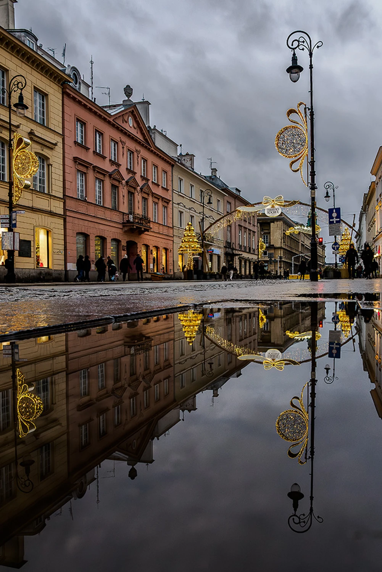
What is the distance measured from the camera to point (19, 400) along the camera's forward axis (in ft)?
5.77

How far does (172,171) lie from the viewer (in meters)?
44.3

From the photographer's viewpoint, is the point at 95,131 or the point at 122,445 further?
the point at 95,131

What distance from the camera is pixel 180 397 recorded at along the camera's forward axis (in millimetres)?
1749

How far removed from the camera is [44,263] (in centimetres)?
2611

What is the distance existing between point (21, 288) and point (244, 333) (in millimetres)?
12540

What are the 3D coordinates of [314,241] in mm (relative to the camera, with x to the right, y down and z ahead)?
(5299, -1895, 19969)

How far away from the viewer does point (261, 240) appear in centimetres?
7506

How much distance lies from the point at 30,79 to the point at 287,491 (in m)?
28.5

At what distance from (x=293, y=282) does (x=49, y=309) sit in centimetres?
2017

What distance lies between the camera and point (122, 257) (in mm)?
34812

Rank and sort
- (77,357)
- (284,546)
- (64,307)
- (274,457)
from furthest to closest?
(64,307), (77,357), (274,457), (284,546)

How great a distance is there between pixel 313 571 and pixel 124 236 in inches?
1382

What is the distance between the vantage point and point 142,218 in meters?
36.7

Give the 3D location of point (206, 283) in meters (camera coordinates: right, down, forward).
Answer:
(0.84, -0.16, 25.59)

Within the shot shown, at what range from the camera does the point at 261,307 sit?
6.55 m

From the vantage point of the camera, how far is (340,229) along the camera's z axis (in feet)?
101

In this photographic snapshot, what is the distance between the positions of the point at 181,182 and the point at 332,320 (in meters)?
43.4

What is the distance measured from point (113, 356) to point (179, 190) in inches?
1748

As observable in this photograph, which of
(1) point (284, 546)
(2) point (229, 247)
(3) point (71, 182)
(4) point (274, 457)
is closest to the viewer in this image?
(1) point (284, 546)

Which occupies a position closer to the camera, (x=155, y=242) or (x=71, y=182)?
(x=71, y=182)

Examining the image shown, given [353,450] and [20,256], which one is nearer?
[353,450]

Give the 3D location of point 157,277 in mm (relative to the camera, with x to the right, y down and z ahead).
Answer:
(-2685, -725, 37562)
